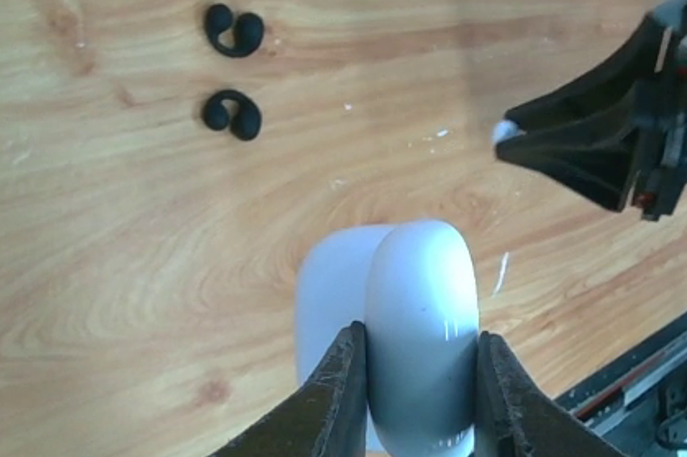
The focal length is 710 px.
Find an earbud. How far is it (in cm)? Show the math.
Position in the image: (222, 20)
Edges: (204, 23), (262, 40)
Size in the image = sqrt((262 - 204)**2 + (40 - 23)**2) = 60 px
Actual size ~ 2.6 cm
Depth = focal length * actual size / size in the image = 710 * 2.6 / 60 = 30.8 cm
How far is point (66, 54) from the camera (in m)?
0.284
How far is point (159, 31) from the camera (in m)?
0.308
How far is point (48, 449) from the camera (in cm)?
29.5
